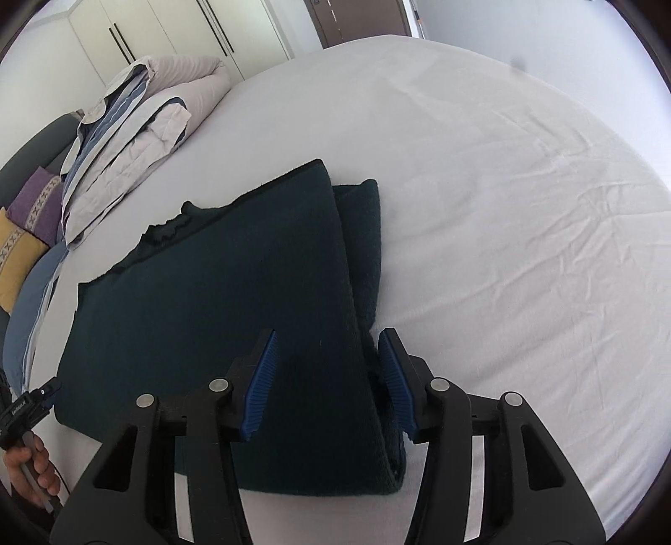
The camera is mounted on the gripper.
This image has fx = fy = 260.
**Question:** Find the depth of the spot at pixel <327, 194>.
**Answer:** 18.3 cm.

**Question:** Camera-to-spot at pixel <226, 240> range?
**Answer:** 19.6 cm.

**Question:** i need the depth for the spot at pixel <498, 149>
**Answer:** 18.3 cm.

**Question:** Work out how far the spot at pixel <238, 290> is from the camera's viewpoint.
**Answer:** 15.8 cm.

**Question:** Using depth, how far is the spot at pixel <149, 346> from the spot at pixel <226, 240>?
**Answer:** 10.9 cm.

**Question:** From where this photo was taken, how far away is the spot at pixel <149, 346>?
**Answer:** 16.0 cm.

